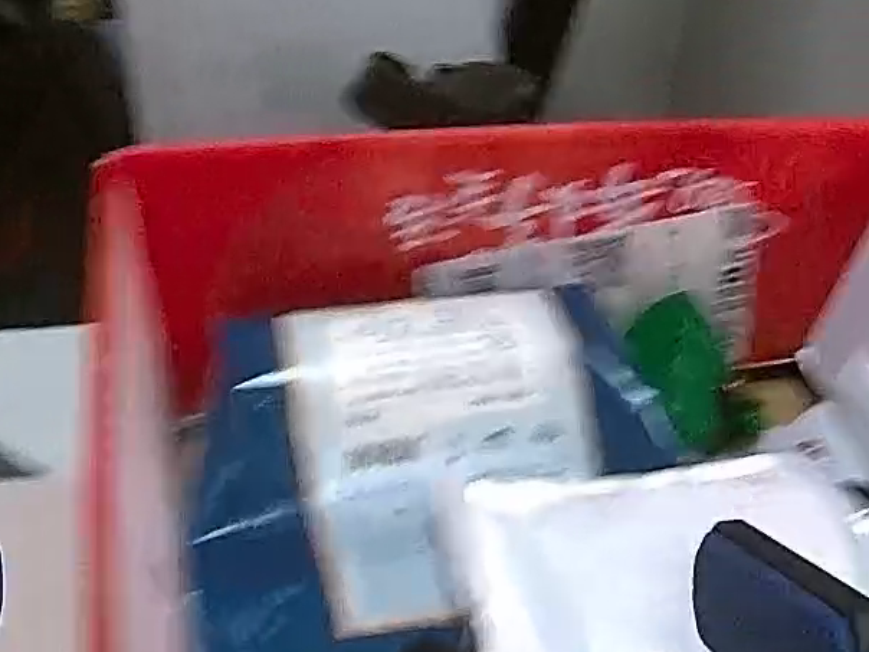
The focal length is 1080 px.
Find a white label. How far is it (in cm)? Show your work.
Location: (417, 393)
Endpoints: (300, 478), (594, 432)
Span in pixels = √((594 − 300)² + (478 − 432)²) = 298 px
Physical span ≈ 9.3 cm
Depth = focal length × physical span ÷ span in pixels = 1080 × 9.3 ÷ 298 = 33.7 cm
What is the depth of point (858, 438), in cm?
37.9
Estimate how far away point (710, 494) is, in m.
0.309
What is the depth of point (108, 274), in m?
0.290
